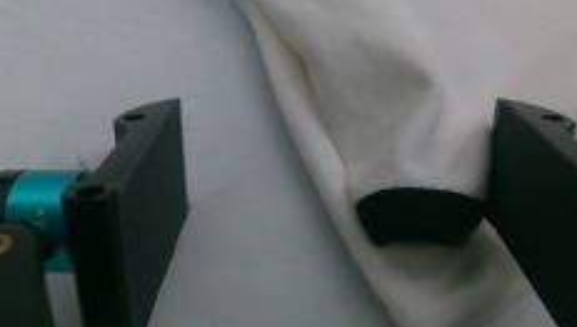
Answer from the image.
| distance between the spot at <3, 108> and the spot at <395, 245> (cm) | 8.2 |
| camera depth of the spot at <523, 320> (cm) | 10.6 |
| the spot at <513, 273> to the spot at <350, 170> dist (cm) | 3.3 |
| camera range to the spot at <485, 148> (cm) | 10.2 |
| distance from camera to the spot at <395, 245> (cm) | 9.2 |
